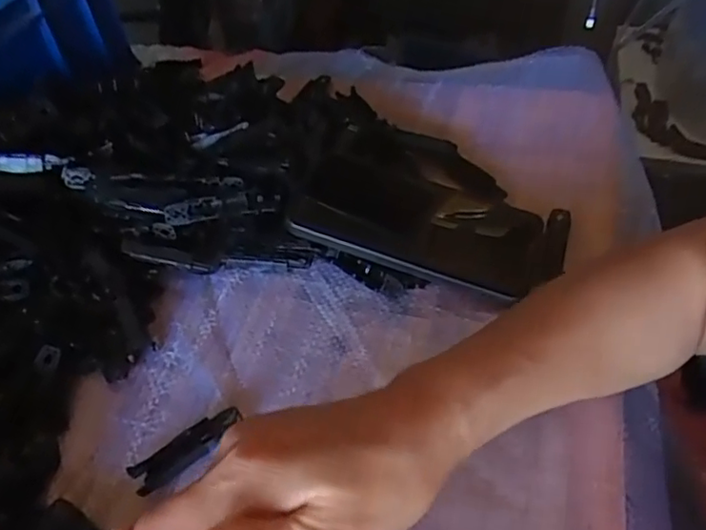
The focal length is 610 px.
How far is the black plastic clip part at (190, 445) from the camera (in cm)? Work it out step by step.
Opposite edges: (133, 478), (238, 408)
Actual size ≈ 7.0 cm
Apparent size = √((238 − 133)² + (478 − 408)²) = 126 px
Depth = focal length × actual size ÷ apparent size = 610 × 7.0 ÷ 126 = 33.9 cm
